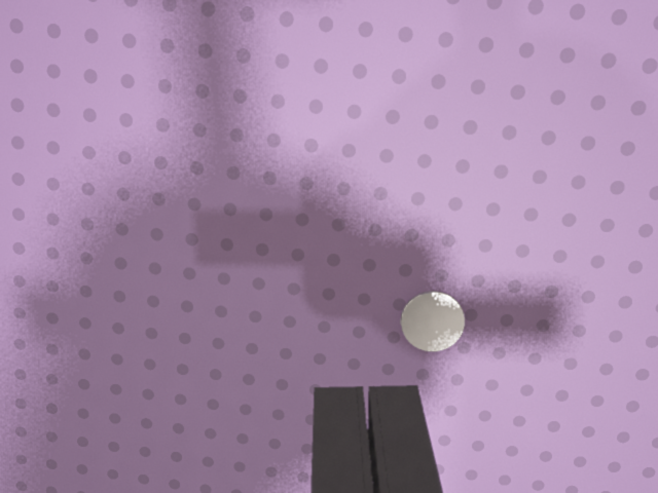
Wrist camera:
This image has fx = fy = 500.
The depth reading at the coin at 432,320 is 6.2 inches.
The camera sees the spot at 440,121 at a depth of 5.7 inches.
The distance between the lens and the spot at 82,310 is 6.6 inches.
